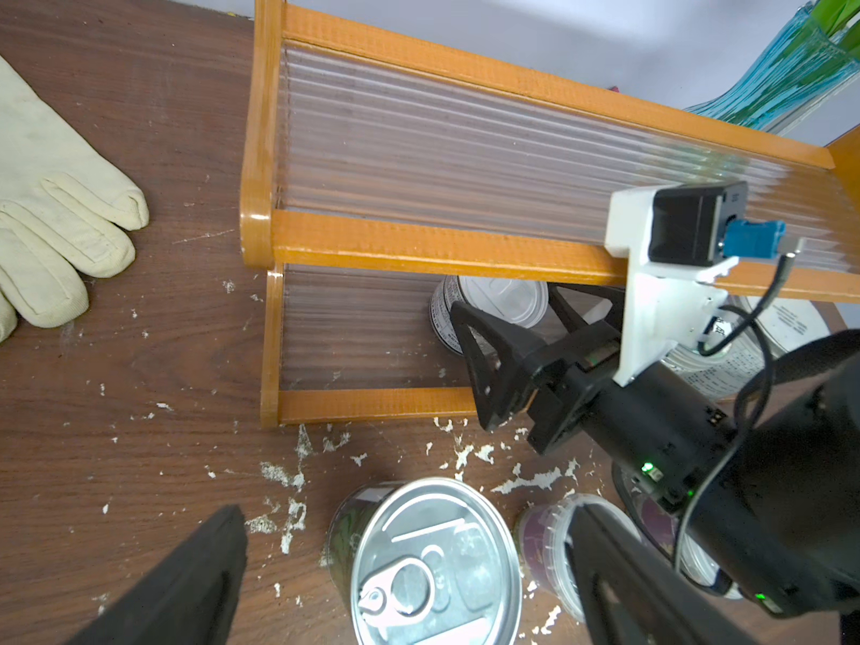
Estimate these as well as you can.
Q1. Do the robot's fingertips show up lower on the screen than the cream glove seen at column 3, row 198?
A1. yes

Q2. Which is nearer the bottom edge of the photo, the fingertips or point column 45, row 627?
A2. point column 45, row 627

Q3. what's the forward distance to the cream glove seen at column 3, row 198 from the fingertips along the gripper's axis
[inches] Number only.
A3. 8

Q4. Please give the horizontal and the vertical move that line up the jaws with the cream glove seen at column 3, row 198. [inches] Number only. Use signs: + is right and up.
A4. (-11, 2)

